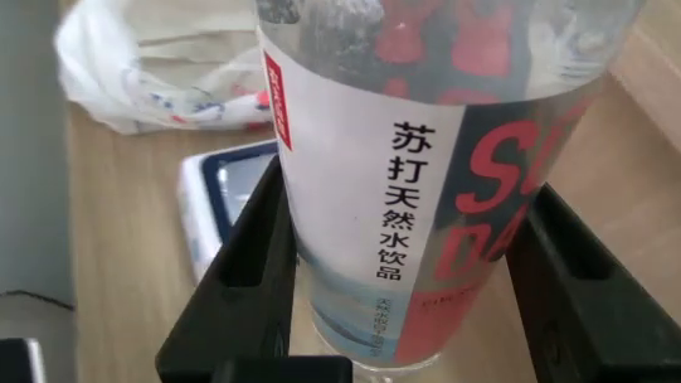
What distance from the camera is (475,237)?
0.079 meters

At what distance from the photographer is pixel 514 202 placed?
74mm

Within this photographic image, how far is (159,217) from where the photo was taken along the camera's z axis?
0.362 meters

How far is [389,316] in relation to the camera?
0.100m

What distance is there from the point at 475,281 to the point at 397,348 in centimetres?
3.2

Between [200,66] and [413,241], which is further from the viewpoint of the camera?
[200,66]

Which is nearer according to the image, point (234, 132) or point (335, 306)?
point (335, 306)

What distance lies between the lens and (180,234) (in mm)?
360

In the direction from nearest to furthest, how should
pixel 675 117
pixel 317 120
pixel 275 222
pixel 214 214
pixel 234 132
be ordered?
pixel 317 120, pixel 275 222, pixel 675 117, pixel 214 214, pixel 234 132

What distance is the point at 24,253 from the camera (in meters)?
0.964

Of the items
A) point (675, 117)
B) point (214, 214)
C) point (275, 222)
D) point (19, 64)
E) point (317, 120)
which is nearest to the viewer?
point (317, 120)

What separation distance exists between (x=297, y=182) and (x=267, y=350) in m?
0.031

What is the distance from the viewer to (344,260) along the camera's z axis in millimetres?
88

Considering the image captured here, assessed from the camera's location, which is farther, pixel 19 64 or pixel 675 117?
pixel 19 64

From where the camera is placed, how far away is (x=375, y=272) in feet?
0.285

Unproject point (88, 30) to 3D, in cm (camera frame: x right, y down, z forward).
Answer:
(-22.9, -14.7, 37.8)

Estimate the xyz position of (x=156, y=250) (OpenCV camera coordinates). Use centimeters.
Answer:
(-15.1, 4.8, 34.7)

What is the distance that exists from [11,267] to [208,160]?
2.914ft

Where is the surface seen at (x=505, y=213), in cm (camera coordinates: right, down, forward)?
(3.1, 0.4, 7.6)

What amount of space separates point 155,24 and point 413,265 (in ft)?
1.559

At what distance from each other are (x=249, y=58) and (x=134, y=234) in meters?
0.243

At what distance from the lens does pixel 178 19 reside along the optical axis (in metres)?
0.465

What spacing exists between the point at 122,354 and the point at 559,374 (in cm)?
30.9
